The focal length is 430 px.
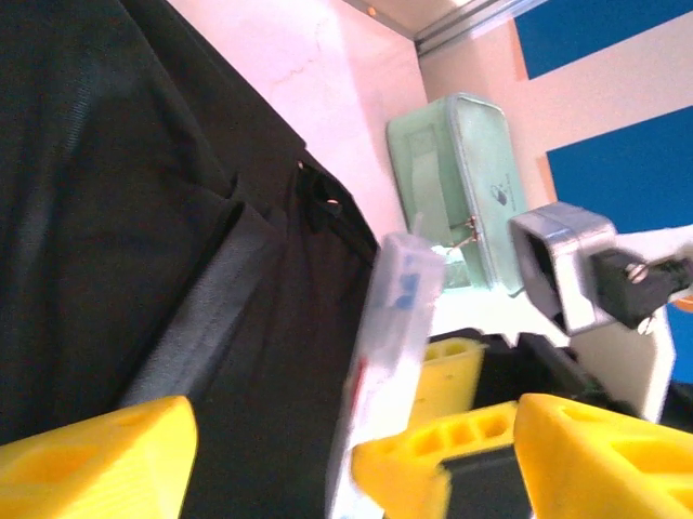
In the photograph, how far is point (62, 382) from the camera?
17.7 cm

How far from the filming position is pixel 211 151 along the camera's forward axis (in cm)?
23.3

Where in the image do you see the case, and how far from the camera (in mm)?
(394, 314), 145 mm

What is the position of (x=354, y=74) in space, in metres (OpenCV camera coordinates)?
(0.009, -0.215, 0.494)

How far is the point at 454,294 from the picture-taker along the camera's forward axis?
1.657 feet

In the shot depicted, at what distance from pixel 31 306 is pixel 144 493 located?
134mm

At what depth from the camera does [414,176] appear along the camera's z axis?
0.495 meters

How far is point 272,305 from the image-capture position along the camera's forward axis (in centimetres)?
26.6

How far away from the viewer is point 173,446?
8.4 centimetres

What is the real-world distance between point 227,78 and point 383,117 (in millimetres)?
304

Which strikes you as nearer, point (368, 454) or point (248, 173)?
point (368, 454)

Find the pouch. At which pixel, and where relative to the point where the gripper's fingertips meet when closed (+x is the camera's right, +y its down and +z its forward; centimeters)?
[461,185], offset (12.5, -11.6, 37.5)

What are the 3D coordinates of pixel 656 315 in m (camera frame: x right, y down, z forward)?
(0.102, 0.019, 0.139)

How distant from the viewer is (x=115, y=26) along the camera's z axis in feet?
0.661

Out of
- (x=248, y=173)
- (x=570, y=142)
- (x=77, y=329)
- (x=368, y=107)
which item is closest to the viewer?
(x=77, y=329)

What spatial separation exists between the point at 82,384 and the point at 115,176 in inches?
3.61

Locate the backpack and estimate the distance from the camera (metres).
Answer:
(118,195), 0.190 metres

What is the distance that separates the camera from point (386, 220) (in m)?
0.485

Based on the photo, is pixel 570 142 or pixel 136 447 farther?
pixel 570 142

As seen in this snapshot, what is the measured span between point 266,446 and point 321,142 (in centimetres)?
28.6
